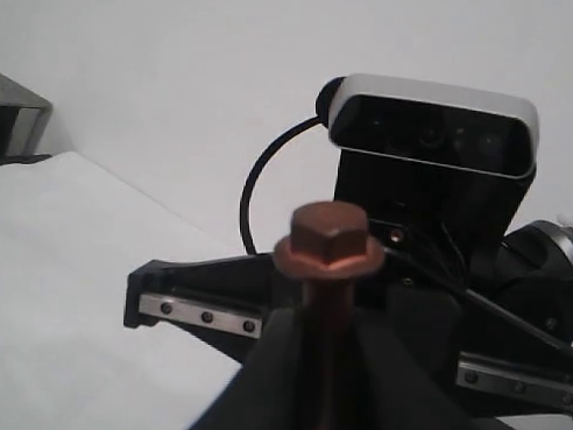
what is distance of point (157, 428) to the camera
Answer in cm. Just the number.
42.4
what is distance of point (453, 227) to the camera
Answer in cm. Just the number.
22.1
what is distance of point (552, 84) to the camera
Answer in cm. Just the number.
66.9
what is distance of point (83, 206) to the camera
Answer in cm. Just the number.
70.1
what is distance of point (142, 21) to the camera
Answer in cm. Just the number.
77.4
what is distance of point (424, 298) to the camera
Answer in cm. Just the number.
17.6
